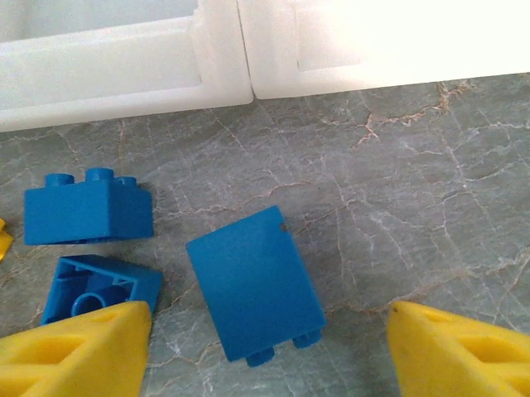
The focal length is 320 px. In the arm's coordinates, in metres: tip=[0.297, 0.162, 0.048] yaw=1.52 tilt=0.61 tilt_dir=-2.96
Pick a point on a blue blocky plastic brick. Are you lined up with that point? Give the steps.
Blue blocky plastic brick: at (258, 293)
Where the gripper would land if lowered straight down: (271, 315)
Error right in the image ≈ -0.004 m
Error up in the image ≈ 0.007 m
Image right, in the arm's axes = (cos(yaw), sin(yaw)) = (cos(1.52), sin(1.52)) = (0.051, 0.999)
Image up, in the arm's axes = (-sin(yaw), cos(yaw)) = (-0.999, 0.051)
Move = error right × image right + error up × image up = -0.004 × (0.051, 0.999) + 0.007 × (-0.999, 0.051) = (-0.007, -0.004) m
Goal = tip + move = (0.297, 0.162) + (-0.007, -0.004) = (0.290, 0.158) m
Length of the move = √((-0.007)² + (-0.004)²) = 0.008 m
Lined up (within 0.02 m)? 0.008 < 0.02, so yes
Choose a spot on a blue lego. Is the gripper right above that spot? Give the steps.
Blue lego: at (91, 283)
Where the gripper would land if lowered straight down: (271, 315)
Error right in the image ≈ -0.075 m
Error up in the image ≈ 0.005 m
Image right, in the arm's axes = (cos(yaw), sin(yaw)) = (cos(1.52), sin(1.52)) = (0.051, 0.999)
Image up, in the arm's axes = (-sin(yaw), cos(yaw)) = (-0.999, 0.051)
Move = error right × image right + error up × image up = -0.075 × (0.051, 0.999) + 0.005 × (-0.999, 0.051) = (-0.009, -0.075) m
Goal = tip + move = (0.297, 0.162) + (-0.009, -0.075) = (0.288, 0.087) m
Length of the move = √((-0.009)² + (-0.075)²) = 0.076 m
Lined up (within 0.02 m)? 0.076 ≥ 0.02, so no
